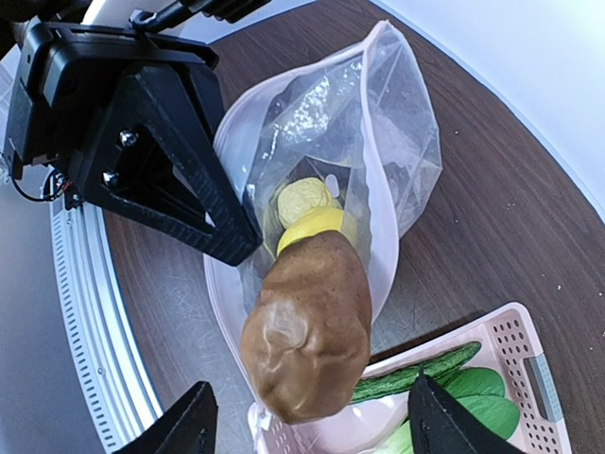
Looking at the image, how far left or right of the fingertips is the cucumber seen at column 398, row 382?
A. 0.09m to the left
B. 0.09m to the right

B

Compute the distance along the gripper's forward axis from the finger tips to the cucumber seen at column 398, row 382.
A. 0.03m
B. 0.15m
C. 0.05m
D. 0.09m

B

Calculate the tool-frame translation, excluding approach, that aligns the gripper with the lemon seen at column 319, row 219.
A. 0.00m to the right; 0.04m down
B. 0.00m to the right; 0.04m up

B

Should the TCP slide left or right to align with the pink basket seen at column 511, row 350?
A. right
B. left

A

Where along the depth axis is the pink basket, counting from the camera?
A. 0.29m
B. 0.47m

A

